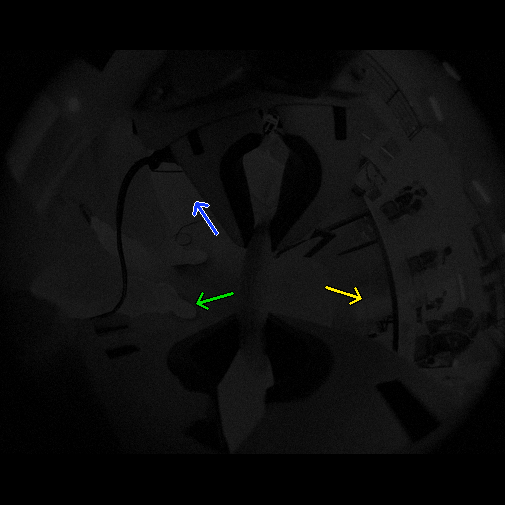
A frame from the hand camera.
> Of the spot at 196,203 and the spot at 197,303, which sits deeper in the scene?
The spot at 196,203
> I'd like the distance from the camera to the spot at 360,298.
125.3 centimetres
